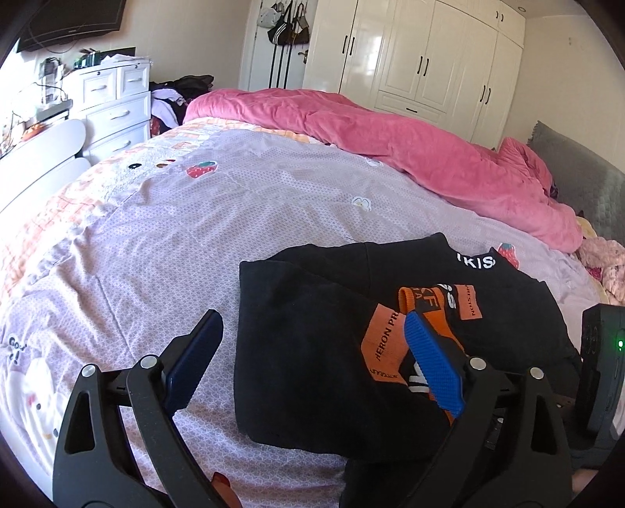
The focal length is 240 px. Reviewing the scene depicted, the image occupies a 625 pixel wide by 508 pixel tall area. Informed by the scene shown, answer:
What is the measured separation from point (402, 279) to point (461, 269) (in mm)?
115

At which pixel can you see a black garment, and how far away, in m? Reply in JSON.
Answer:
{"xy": [336, 352], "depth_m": 0.141}

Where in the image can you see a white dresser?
(117, 106)

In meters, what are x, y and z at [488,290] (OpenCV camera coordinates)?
(0.241, 0.057, 0.261)

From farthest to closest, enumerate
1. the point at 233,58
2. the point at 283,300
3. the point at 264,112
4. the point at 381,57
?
the point at 233,58, the point at 381,57, the point at 264,112, the point at 283,300

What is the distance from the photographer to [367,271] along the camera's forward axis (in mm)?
245

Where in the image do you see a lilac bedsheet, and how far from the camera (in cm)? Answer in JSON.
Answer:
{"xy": [203, 219], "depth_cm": 27.0}

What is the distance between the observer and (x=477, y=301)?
245 mm

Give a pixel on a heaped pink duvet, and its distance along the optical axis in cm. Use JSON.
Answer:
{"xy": [410, 145], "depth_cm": 51.6}

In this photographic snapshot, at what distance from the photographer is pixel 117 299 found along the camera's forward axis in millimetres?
166

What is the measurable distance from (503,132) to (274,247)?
314.2cm

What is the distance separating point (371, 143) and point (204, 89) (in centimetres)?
183.1

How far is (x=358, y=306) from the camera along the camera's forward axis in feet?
0.605

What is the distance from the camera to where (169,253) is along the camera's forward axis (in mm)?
223

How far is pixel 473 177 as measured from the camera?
0.442 metres

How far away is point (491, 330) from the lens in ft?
0.695

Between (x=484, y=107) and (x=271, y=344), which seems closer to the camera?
(x=271, y=344)

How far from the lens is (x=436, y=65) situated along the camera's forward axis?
66.97 inches

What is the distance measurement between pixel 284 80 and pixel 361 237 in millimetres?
3178

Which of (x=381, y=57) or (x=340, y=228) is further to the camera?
(x=381, y=57)

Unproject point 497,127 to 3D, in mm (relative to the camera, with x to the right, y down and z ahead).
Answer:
(2151, -1407, 1907)
